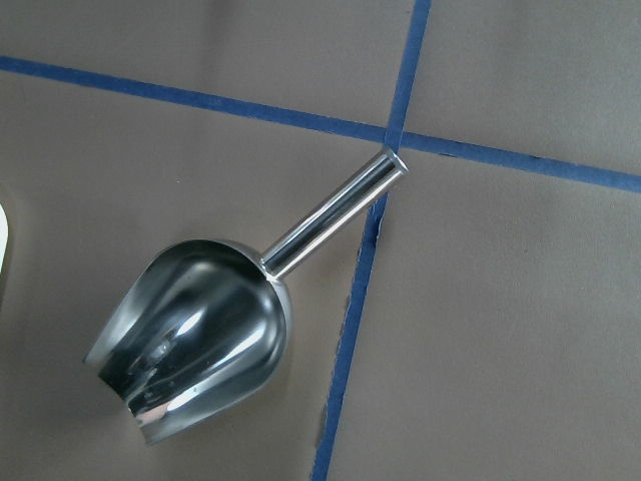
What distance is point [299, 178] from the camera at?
In camera coordinates, point [299, 178] has a depth of 11.9 inches.
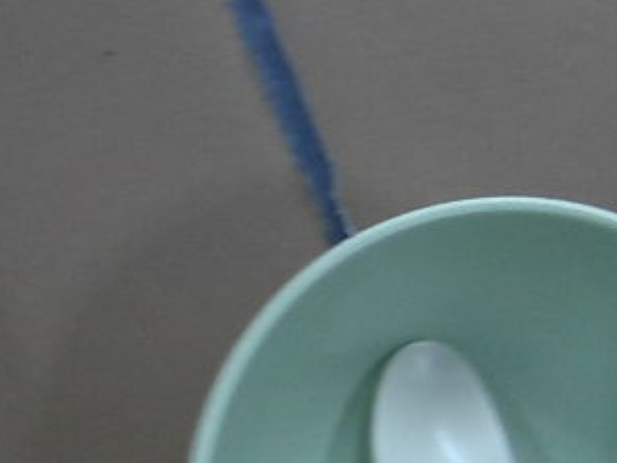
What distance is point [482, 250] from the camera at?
In camera coordinates, point [482, 250] has a depth of 8.2 inches.
